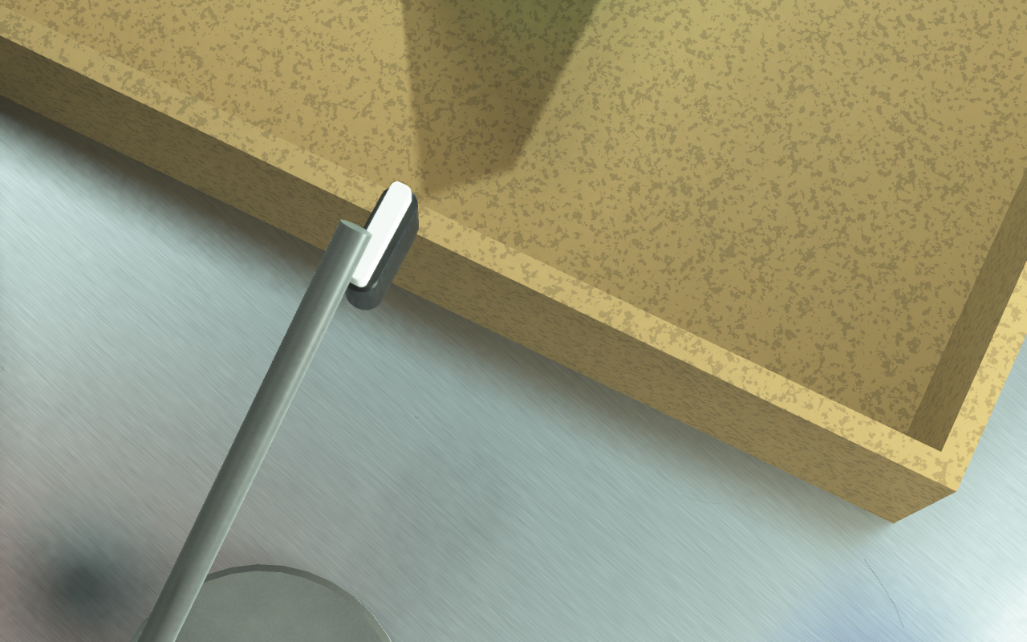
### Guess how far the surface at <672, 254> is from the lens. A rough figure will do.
84 cm

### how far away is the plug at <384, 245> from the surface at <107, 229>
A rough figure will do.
37 cm

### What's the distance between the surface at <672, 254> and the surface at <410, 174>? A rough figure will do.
12 cm

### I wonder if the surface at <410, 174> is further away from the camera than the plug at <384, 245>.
yes

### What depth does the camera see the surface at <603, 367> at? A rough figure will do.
80 cm

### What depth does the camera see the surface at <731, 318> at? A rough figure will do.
83 cm

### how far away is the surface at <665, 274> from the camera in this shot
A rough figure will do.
84 cm

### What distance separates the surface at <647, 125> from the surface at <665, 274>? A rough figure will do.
7 cm

